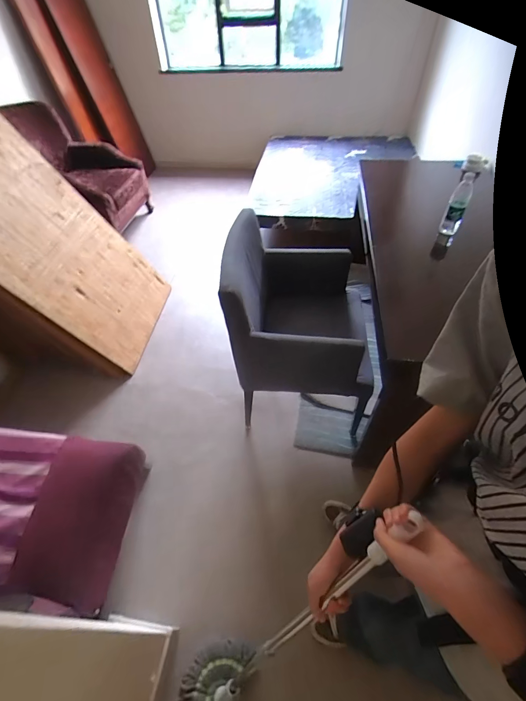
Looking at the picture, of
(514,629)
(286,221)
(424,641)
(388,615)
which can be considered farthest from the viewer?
(286,221)

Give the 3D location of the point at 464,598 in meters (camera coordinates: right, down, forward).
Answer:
(0.194, 0.238, 0.310)

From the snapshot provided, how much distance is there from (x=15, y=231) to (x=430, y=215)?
212.9 cm

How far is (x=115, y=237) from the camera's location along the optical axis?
190.4cm

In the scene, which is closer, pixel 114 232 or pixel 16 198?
pixel 16 198

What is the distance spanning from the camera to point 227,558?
50.98 inches

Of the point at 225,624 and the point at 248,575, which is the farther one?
the point at 248,575

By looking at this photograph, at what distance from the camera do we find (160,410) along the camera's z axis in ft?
5.111

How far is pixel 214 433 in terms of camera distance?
152.5 centimetres

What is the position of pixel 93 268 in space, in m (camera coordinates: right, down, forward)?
(-0.924, -0.443, 1.752)

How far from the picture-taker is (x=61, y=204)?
168.0cm

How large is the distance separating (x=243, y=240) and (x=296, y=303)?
0.414 meters

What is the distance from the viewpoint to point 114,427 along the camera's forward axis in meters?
1.468

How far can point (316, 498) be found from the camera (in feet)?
4.843

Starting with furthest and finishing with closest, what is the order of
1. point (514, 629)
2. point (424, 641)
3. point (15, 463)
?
point (15, 463), point (424, 641), point (514, 629)

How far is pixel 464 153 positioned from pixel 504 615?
2.749 meters

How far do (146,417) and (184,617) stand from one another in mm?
786

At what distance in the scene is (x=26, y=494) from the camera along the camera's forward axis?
1090 millimetres

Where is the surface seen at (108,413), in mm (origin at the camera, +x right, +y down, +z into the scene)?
(-715, 293, 1495)

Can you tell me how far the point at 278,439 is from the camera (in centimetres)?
153.6

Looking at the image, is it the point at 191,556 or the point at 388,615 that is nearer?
the point at 388,615

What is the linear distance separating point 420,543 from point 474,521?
0.238ft

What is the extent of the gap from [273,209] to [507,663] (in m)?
2.320
